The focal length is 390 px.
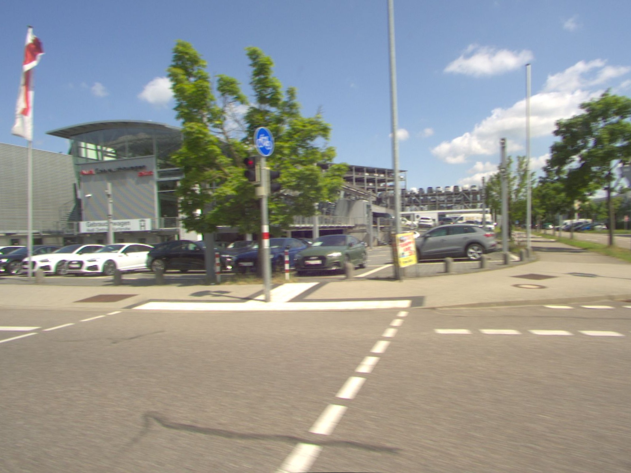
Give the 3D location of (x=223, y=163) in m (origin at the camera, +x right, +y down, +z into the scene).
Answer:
(-2.58, -1.96, 11.09)

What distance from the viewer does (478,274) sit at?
38.8 ft

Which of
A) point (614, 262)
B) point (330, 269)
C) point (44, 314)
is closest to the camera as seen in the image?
point (44, 314)

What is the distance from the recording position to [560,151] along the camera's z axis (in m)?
20.5

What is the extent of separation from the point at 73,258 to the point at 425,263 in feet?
49.5

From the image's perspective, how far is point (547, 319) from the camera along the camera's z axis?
20.9 feet

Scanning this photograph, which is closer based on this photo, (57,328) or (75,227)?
(57,328)

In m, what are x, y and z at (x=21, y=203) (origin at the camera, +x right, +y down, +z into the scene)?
(-32.87, -3.52, 45.28)

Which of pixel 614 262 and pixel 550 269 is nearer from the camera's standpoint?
pixel 550 269

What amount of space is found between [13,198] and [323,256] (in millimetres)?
46269

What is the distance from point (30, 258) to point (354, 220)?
38.4 m

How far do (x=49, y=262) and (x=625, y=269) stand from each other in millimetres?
22660

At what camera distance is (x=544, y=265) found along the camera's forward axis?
45.5 ft

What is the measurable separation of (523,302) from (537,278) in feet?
12.8

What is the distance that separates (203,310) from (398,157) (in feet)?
21.2

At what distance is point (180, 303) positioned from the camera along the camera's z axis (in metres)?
9.02

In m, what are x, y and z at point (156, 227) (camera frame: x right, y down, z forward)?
(-14.31, -0.77, 35.77)

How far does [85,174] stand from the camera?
38.3m

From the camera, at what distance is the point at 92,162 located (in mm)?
38186

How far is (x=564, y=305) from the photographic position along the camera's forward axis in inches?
297

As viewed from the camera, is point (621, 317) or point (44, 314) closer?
point (621, 317)

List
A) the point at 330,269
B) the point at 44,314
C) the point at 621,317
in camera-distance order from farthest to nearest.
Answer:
the point at 330,269 > the point at 44,314 > the point at 621,317

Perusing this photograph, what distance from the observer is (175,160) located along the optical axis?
38.1 ft
